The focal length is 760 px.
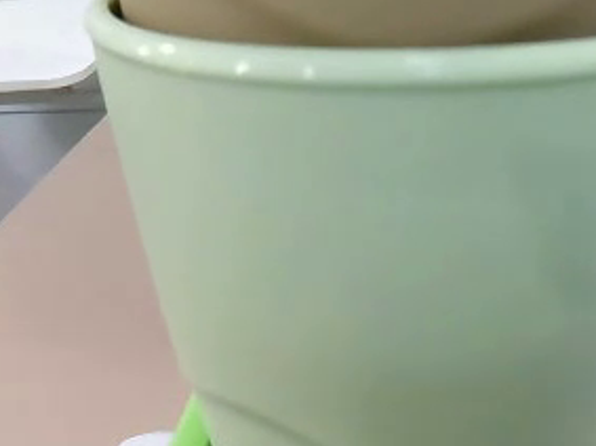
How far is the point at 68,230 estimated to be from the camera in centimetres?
64.7

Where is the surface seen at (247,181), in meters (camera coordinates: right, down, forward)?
(-0.004, -0.003, 0.063)

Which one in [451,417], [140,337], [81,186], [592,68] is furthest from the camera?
[81,186]

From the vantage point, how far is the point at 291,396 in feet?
0.251

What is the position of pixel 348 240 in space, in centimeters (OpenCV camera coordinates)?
(0.4, 0.1, 6.3)

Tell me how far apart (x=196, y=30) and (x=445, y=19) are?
0.82 inches

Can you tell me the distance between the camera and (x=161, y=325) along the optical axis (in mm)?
521

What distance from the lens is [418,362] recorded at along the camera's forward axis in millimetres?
69

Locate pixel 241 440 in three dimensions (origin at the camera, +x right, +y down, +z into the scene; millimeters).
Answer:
(-7, 26, 89)

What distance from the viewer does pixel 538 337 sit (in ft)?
0.219

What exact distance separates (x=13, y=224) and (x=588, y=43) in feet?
2.206

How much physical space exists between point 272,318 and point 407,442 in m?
0.020

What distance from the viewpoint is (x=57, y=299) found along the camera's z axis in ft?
1.813

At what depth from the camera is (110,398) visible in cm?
45.5

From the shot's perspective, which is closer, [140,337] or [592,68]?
[592,68]

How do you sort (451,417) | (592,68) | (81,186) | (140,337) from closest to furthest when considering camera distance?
1. (592,68)
2. (451,417)
3. (140,337)
4. (81,186)

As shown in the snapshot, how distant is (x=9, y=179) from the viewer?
2040mm

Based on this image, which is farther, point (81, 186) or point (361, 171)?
point (81, 186)

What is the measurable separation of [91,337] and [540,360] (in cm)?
47.6

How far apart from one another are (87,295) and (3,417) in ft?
0.440

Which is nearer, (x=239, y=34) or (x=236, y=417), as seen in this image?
(x=239, y=34)

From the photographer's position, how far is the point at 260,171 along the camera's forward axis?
62 millimetres

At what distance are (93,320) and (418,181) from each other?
0.500 m
